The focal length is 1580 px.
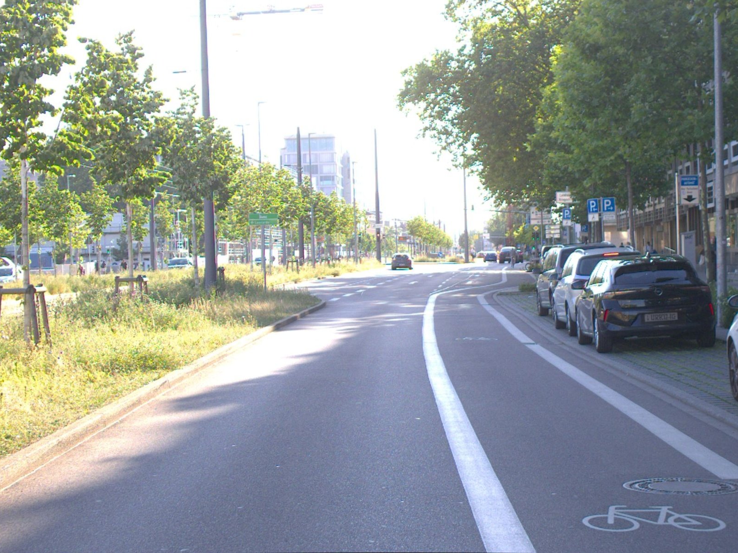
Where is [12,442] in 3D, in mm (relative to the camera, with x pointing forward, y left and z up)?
(12513, 2814, -1304)

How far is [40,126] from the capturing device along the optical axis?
21.7 m

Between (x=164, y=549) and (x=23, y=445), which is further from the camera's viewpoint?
(x=23, y=445)

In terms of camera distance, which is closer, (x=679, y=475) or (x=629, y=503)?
(x=629, y=503)

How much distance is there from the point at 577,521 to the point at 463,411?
648 centimetres

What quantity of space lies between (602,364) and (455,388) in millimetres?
4663

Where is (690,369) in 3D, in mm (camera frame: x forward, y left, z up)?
(20183, -4112, -1184)

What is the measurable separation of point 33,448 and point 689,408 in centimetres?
689

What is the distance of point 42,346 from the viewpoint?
2162 centimetres

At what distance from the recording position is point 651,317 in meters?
23.1

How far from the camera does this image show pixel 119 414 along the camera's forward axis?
47.9ft

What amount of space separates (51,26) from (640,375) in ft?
30.3

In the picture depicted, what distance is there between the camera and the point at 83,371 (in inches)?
712

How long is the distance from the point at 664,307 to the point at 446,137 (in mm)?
55732

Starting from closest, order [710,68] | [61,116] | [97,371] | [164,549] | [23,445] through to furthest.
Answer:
[164,549]
[23,445]
[97,371]
[61,116]
[710,68]

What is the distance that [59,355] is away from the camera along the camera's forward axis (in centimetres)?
2201

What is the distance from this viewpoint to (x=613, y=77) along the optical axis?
107ft

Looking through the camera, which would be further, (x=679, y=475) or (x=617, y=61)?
(x=617, y=61)

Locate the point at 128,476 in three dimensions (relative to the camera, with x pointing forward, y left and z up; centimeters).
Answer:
(1130, 172, -142)

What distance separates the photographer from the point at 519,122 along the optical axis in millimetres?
76102

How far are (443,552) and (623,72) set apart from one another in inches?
996

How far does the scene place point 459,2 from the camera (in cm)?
7507

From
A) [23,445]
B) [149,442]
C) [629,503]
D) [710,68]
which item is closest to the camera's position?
[629,503]
